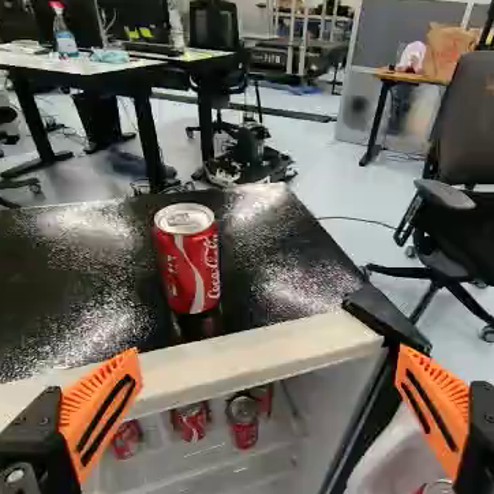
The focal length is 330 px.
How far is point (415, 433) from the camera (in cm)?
31.0
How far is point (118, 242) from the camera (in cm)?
43.8
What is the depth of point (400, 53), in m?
2.77
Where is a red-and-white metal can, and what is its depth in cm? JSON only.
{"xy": [242, 410], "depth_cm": 58.1}
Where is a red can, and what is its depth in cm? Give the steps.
Pixel: (190, 419)
Edges: (174, 427), (208, 419)
Size in the image = √((208 - 174)² + (427 - 419)²) = 35 px
Actual size ≈ 6.0 cm
Distance = focal length × actual size / size in the image = 330 × 6.0 / 35 = 56.6 cm
